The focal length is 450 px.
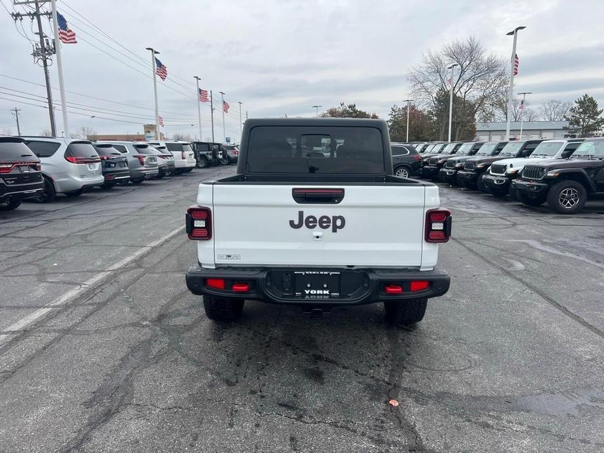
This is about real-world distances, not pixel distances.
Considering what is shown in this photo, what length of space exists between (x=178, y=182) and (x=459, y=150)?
13794 mm

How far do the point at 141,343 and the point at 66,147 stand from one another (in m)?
11.4

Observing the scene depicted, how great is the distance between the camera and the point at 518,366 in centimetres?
377

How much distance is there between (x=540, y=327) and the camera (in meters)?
4.58

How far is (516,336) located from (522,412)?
1.38 m

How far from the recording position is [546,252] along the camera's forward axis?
25.5ft

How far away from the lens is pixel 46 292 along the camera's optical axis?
18.3 feet

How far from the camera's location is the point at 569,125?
77438mm

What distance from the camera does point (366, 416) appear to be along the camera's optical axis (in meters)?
3.05

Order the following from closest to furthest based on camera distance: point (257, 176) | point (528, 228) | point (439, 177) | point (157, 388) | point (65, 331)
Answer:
point (157, 388), point (65, 331), point (257, 176), point (528, 228), point (439, 177)

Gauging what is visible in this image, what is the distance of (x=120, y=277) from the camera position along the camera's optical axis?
6.12 meters

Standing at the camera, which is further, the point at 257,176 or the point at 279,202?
the point at 257,176

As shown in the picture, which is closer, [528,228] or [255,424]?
[255,424]

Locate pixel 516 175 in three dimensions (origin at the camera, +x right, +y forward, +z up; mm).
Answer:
(6403, 13555, 1508)

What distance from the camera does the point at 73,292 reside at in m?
5.53

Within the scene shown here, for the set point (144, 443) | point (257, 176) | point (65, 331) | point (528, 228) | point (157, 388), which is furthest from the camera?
point (528, 228)

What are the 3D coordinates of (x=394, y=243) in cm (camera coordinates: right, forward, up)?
(74, 361, -14)

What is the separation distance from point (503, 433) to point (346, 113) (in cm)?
7591

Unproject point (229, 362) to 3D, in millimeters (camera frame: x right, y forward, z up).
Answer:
(-601, 3773, -1130)

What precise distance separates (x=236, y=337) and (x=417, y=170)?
19.4m

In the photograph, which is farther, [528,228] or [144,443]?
[528,228]

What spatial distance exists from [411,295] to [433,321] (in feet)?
4.13

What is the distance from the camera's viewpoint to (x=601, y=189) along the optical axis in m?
11.5
